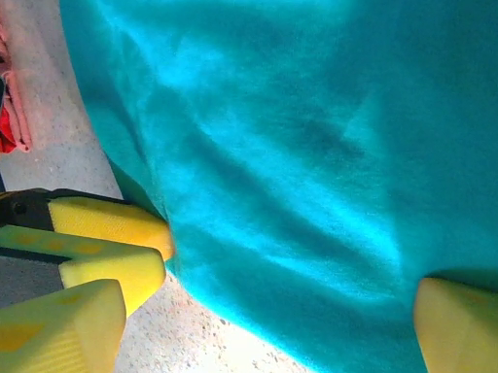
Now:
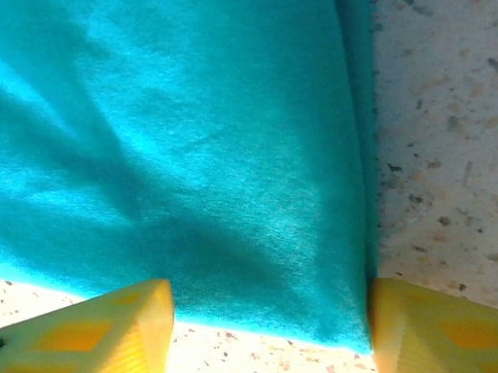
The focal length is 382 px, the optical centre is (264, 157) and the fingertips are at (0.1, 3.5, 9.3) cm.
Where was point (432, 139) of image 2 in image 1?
out of view
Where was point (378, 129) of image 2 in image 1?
out of view
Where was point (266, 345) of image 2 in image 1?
out of view
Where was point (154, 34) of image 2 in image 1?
[414, 144]
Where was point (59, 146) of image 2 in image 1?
[291, 220]
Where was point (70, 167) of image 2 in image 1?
[300, 240]
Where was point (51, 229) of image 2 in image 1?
[277, 288]
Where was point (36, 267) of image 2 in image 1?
[256, 319]
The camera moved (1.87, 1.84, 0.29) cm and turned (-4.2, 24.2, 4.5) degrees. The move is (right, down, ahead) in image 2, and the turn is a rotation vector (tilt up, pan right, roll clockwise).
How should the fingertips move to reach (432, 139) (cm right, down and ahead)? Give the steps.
Same point in image 1: out of view, so can't triangulate
Depth ≈ 7.6 cm
Right of the camera = (x - centre x) · depth / focal length = (432 - 264) · 7.6 / 382 = 3.3 cm
Down from the camera = (y - centre y) · depth / focal length = (139 - 157) · 7.6 / 382 = -0.4 cm
Offset = (right, down, depth) - fingertips = (3.3, -0.4, 7.6) - (0.1, 3.5, 9.3) = (3.2, -3.9, -1.7) cm
Is that point where the fingertips would close? no
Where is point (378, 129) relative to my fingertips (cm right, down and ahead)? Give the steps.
Same point in image 1: out of view, so can't triangulate
Depth ≈ 8.0 cm
Right of the camera = (x - centre x) · depth / focal length = (378 - 264) · 8.0 / 382 = 2.4 cm
Down from the camera = (y - centre y) · depth / focal length = (129 - 157) · 8.0 / 382 = -0.6 cm
Offset = (right, down, depth) - fingertips = (2.4, -0.6, 8.0) - (0.1, 3.5, 9.3) = (2.3, -4.1, -1.3) cm
Is that point where the fingertips would close? no
